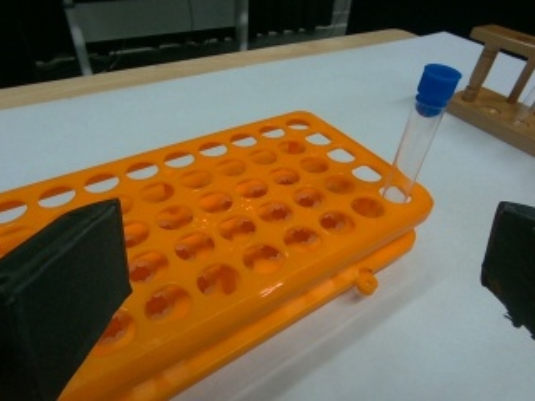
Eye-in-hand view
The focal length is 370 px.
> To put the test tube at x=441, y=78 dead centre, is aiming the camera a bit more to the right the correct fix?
Yes.
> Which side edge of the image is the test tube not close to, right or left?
Left.
